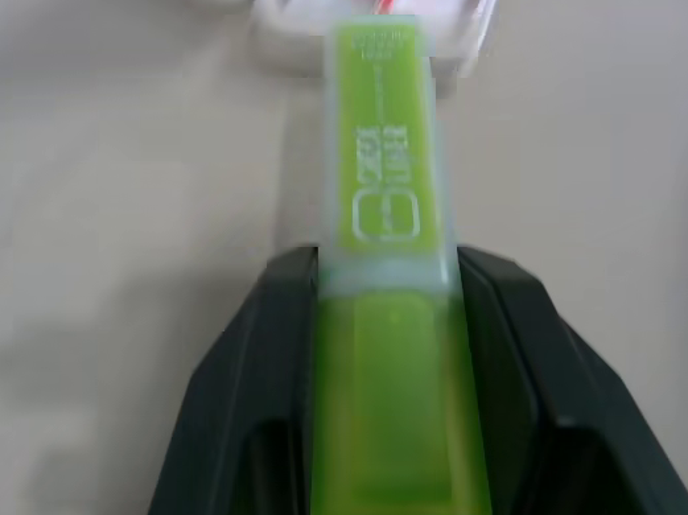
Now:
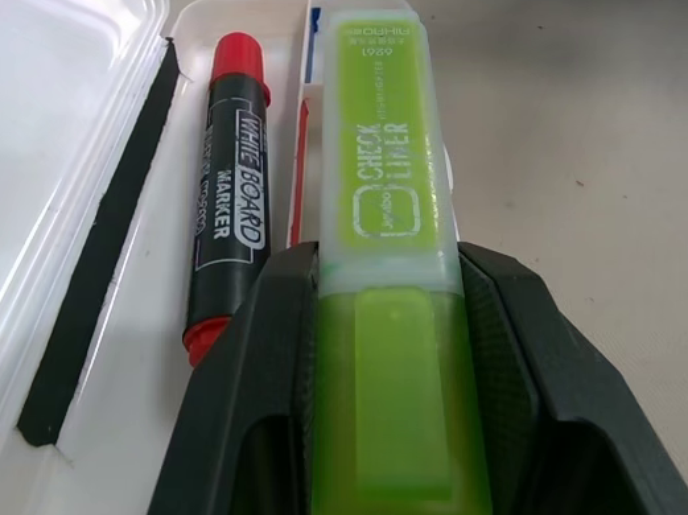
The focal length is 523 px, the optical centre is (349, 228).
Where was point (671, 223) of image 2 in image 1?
out of view
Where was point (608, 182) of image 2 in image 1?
out of view
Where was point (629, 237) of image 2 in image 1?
out of view
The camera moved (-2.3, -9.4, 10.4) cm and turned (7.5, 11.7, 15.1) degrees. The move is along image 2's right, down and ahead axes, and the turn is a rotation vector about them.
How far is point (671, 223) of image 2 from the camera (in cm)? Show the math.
In image 1: out of view, so can't triangulate
Depth by eye ≈ 14.6 cm
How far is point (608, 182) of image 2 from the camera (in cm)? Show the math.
In image 1: out of view, so can't triangulate
Depth by eye ≈ 15.7 cm
